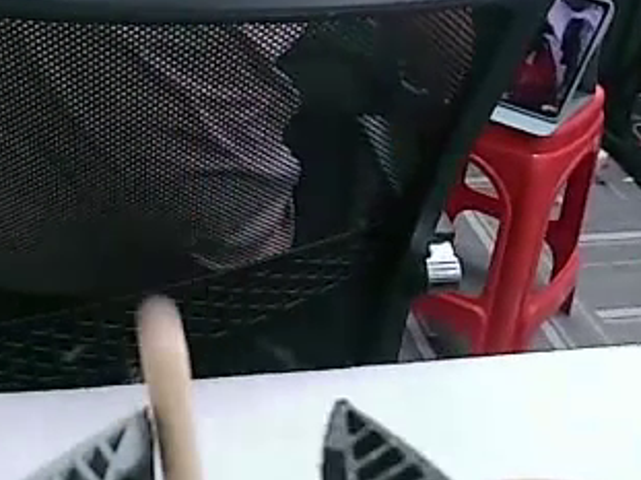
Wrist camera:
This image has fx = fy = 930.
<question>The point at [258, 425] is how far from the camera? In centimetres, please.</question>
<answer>Approx. 44.4 cm</answer>
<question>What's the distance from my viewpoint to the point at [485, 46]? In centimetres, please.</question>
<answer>Approx. 56.9 cm</answer>
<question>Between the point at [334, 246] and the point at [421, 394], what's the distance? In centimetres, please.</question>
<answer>Approx. 23.1 cm</answer>
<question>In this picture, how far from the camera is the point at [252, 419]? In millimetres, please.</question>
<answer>Approx. 447 mm</answer>
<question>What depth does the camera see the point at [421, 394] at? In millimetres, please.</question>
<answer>Approx. 473 mm</answer>
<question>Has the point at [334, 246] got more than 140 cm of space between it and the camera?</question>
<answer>No</answer>
